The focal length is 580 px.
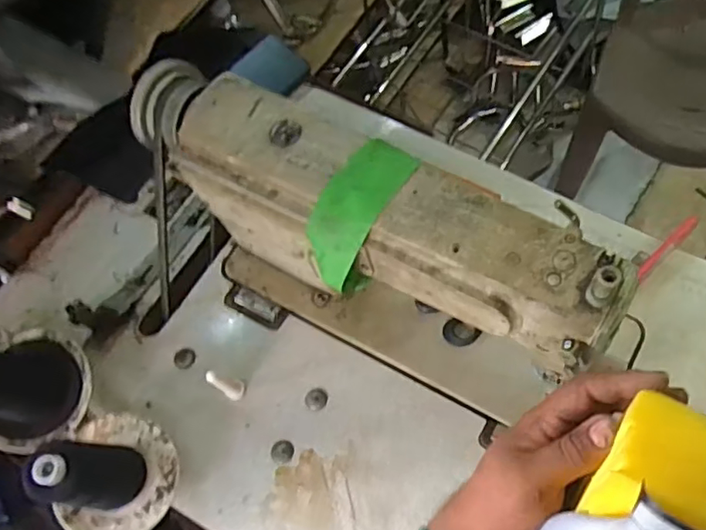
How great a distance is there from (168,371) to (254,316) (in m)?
0.113

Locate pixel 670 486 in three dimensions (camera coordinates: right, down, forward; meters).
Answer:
(0.146, 0.102, 0.242)

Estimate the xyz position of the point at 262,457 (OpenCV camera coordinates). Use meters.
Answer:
(-0.095, 0.211, 0.635)

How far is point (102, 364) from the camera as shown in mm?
720

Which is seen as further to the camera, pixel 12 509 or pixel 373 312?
pixel 12 509

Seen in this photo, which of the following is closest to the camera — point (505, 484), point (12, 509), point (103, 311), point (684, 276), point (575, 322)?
point (505, 484)

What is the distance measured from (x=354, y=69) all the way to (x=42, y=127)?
795 mm

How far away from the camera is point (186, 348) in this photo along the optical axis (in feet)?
2.320

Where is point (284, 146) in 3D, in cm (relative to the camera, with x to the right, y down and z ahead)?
(-5.6, -10.0, 54.0)

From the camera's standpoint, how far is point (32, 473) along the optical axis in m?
0.517

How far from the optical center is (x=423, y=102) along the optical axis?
1838 millimetres

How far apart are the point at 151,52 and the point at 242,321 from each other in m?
0.482

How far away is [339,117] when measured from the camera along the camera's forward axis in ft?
2.580

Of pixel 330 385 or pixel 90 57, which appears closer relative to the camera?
pixel 330 385

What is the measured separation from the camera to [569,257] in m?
0.438

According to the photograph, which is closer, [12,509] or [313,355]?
[313,355]

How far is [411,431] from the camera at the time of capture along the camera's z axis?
61.0cm

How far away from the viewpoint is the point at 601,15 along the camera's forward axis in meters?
1.513

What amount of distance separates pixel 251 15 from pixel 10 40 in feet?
1.874

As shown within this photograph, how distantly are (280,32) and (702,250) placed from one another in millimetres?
1162

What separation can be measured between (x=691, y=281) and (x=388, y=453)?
392 mm

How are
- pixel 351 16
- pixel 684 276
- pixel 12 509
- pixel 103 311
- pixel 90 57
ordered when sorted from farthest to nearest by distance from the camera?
pixel 351 16
pixel 12 509
pixel 90 57
pixel 103 311
pixel 684 276

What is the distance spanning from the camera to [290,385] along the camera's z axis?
66.6 cm
